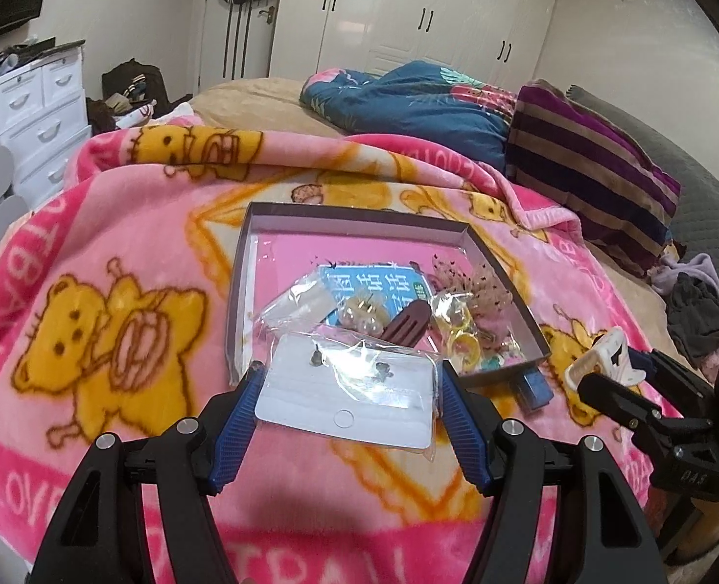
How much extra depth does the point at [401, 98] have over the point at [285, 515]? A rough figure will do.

Roughly 0.45 meters.

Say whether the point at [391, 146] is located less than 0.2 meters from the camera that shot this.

Nope.

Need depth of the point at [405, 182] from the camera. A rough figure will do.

Roughly 0.51 meters.

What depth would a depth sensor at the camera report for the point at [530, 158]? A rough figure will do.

Roughly 0.56 meters.

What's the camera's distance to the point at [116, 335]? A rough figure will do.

Roughly 0.21 meters.

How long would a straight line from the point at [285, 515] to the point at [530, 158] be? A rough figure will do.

Roughly 0.75 meters.

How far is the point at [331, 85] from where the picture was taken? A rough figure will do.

Roughly 0.75 meters.

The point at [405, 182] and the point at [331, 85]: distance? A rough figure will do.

Roughly 0.52 meters.

